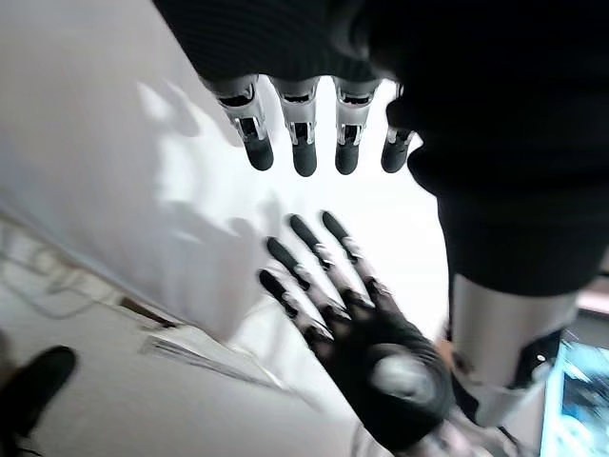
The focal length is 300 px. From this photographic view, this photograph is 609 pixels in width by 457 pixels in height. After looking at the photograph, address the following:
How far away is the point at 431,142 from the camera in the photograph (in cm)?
6.4

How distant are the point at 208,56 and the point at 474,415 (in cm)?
14.9

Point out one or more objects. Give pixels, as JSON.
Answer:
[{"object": "duvet", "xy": [105, 182]}]

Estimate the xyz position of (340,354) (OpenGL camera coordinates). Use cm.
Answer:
(2.1, -7.7, -21.1)

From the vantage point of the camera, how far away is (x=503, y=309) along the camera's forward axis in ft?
0.26

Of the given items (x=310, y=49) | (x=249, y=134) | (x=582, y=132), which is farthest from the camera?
(x=249, y=134)

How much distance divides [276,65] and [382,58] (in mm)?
33

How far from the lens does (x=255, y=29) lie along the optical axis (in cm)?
7.5

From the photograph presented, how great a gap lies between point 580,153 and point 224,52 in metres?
0.09

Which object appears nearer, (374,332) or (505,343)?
(505,343)

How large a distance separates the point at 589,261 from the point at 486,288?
0.069 ft

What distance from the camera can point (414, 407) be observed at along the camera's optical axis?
0.18 m

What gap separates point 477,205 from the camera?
0.06 m

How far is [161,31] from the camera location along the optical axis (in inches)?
9.33

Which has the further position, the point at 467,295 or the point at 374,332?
the point at 374,332

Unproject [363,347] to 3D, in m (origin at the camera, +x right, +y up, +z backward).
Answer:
(0.036, -0.071, -0.207)

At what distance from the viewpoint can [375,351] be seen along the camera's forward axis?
19.6 cm

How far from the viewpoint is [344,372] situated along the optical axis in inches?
8.10
